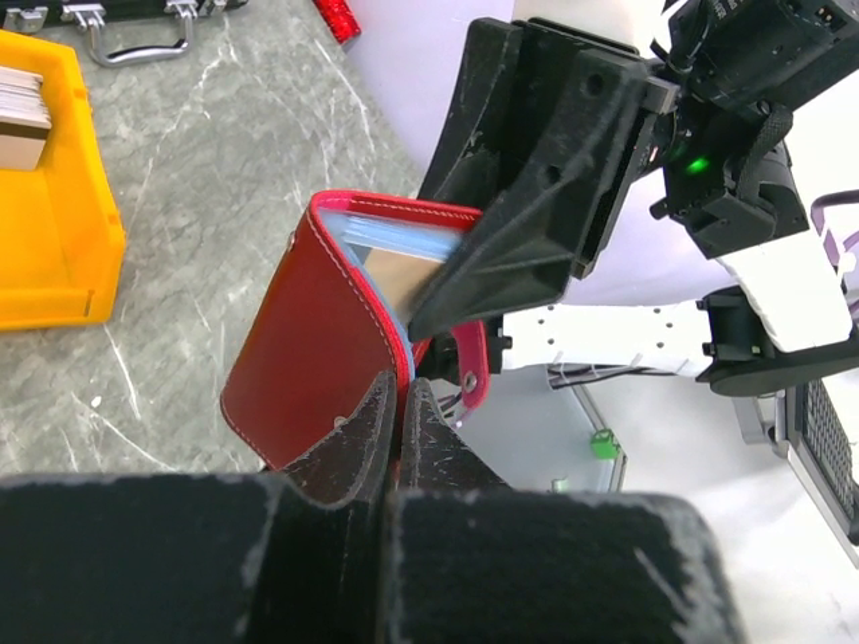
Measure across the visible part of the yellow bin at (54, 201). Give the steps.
True size ≈ 18.4 cm
Opposite edges: (62, 46), (62, 325)
Apparent size = 325 - 46 = 279 px
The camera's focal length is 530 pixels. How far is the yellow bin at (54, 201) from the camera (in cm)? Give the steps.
Depth = focal length × true size / apparent size = 530 × 18.4 / 279 = 35.0 cm
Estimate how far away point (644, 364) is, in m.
0.504
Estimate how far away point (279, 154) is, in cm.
56.3
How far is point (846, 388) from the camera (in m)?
0.814
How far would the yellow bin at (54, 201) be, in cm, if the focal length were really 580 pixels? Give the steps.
Depth = focal length × true size / apparent size = 580 × 18.4 / 279 = 38.3 cm
